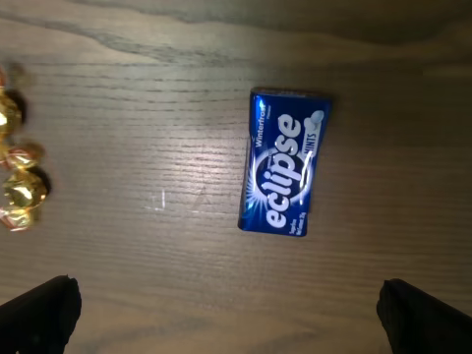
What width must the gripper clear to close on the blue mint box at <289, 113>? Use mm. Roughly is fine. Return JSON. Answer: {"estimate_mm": 34}
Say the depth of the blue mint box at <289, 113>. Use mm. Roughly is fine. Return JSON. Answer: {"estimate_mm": 153}
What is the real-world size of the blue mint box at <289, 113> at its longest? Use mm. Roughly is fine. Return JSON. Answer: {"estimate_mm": 76}
